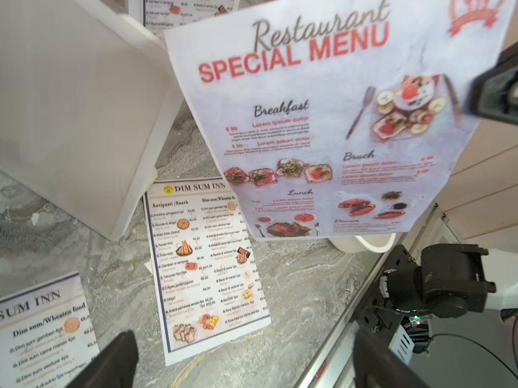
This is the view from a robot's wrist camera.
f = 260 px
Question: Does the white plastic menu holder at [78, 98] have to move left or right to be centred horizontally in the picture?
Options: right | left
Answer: right

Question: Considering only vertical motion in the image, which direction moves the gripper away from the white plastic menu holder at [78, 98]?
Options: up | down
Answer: down

